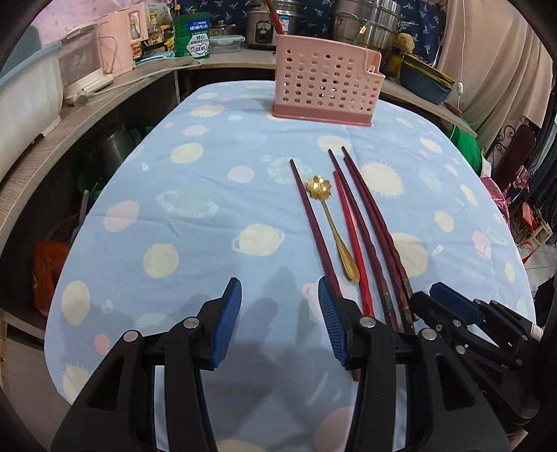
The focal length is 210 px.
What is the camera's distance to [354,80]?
27.0cm

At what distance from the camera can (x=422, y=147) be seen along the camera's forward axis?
327 millimetres

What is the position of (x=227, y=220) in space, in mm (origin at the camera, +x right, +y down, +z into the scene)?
(-48, -5, 194)

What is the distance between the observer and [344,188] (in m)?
0.23

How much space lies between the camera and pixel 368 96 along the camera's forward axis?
29.5cm

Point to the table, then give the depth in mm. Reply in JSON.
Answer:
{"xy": [173, 208], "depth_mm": 198}

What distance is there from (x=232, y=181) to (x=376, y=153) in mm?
212

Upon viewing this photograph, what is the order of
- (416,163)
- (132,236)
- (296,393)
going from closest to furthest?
(296,393) < (132,236) < (416,163)

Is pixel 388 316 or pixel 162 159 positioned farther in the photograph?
pixel 162 159

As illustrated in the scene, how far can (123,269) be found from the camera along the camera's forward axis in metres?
0.15

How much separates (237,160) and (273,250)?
0.13 m

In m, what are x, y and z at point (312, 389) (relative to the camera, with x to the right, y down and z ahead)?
(0.023, 0.113, 0.114)

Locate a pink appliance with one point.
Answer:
(118, 38)

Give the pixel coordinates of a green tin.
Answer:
(192, 35)

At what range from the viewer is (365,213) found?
0.698 ft

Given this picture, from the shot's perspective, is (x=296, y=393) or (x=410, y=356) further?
(x=296, y=393)

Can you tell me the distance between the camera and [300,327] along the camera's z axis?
0.14 metres

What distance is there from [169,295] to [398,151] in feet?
1.19

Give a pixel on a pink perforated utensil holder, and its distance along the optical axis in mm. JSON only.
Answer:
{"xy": [325, 85], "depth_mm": 280}

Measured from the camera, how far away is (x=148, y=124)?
59.1 cm

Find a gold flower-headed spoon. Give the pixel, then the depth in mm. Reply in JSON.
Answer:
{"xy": [334, 226], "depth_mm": 199}

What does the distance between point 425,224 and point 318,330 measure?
0.18 meters
